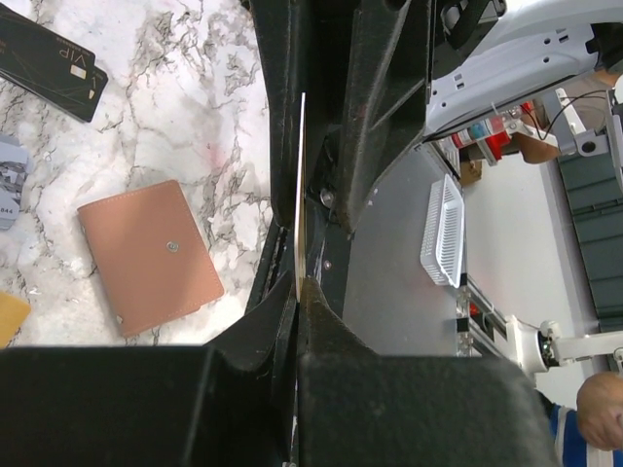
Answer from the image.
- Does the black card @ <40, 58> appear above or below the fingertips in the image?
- Above
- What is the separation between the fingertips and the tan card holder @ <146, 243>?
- Approximately 190 millimeters
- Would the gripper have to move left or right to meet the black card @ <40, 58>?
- Left
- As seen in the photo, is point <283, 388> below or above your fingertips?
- Below
